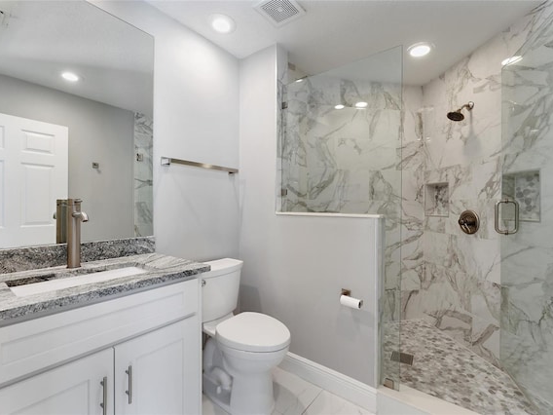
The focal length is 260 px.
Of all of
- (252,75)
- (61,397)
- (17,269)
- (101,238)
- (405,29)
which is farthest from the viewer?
(252,75)

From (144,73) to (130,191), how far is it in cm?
74

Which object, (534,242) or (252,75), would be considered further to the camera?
(252,75)

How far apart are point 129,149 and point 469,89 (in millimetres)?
2623

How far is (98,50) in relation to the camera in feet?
4.93

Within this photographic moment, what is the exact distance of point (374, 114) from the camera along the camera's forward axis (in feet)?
6.00

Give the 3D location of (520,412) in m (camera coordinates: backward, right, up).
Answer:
(-1.35, 1.36, -1.14)

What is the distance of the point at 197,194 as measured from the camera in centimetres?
191

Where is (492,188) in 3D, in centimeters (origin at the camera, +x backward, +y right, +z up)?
(-188, 166, 14)

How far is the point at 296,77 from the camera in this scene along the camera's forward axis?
89.5 inches

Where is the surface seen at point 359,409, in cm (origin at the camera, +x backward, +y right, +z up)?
(-147, 49, -118)

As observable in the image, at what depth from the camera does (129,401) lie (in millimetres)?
1035

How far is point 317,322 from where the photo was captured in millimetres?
1710

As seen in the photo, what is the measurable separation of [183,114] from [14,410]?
1.61m

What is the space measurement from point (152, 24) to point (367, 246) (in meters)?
1.92

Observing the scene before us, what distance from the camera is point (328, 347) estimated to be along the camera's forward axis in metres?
1.66

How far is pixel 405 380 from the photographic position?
1.62 m

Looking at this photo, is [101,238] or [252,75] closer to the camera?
[101,238]

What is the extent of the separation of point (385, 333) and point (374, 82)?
1.66 meters

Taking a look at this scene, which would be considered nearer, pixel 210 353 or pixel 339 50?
pixel 210 353

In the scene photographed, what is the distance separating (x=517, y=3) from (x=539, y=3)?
130mm

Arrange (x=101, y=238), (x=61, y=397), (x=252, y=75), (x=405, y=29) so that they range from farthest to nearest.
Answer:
(x=252, y=75) > (x=405, y=29) > (x=101, y=238) > (x=61, y=397)

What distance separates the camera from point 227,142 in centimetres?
211
